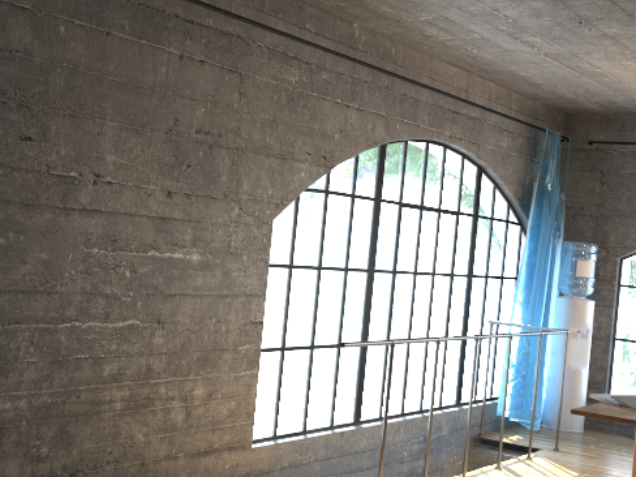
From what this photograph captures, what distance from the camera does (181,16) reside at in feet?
16.6

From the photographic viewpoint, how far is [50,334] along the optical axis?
14.8ft

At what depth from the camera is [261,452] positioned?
5.96 m

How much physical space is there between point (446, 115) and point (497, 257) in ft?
78.1

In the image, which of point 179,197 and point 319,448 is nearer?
point 179,197

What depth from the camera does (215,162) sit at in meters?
5.39

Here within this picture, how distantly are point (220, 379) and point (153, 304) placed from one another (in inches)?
27.6

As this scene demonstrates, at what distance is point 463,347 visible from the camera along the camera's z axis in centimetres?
832

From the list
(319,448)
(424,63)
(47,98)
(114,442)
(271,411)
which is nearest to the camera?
(47,98)

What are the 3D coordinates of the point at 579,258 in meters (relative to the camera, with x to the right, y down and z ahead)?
(2.02, 0.15, 9.22)

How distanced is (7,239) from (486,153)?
469cm

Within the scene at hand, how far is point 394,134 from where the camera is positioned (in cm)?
698

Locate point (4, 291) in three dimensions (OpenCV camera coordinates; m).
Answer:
(-1.18, 0.20, 4.26)

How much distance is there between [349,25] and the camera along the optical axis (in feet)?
21.0

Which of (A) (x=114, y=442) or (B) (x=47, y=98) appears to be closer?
(B) (x=47, y=98)

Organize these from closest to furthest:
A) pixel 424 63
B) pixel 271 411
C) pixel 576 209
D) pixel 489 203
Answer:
pixel 424 63, pixel 576 209, pixel 271 411, pixel 489 203

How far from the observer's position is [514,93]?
8.62 metres

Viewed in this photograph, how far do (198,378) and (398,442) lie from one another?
2320 millimetres

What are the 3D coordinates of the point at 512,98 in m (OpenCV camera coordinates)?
(1.42, -1.03, 8.60)

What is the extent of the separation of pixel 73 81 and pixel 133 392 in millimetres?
1404

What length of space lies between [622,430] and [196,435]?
16.1 feet

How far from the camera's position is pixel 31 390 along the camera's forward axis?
443 cm

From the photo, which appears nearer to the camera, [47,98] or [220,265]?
[47,98]
